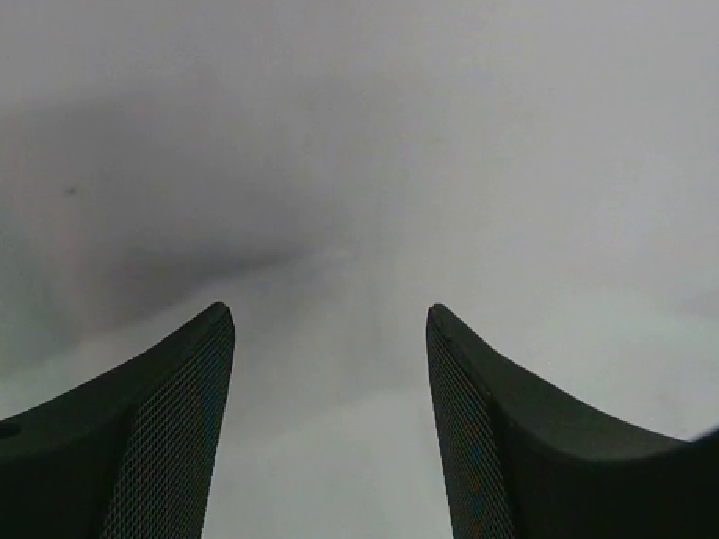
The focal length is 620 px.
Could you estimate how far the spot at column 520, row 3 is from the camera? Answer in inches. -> 6.4 inches.
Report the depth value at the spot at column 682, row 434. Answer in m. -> 0.285 meters.
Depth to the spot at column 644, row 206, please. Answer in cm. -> 21.3 centimeters.
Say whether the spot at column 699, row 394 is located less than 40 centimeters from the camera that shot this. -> Yes.
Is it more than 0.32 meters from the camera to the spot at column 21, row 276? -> No.
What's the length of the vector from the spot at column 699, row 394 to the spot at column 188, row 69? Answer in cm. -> 25.6 centimeters.
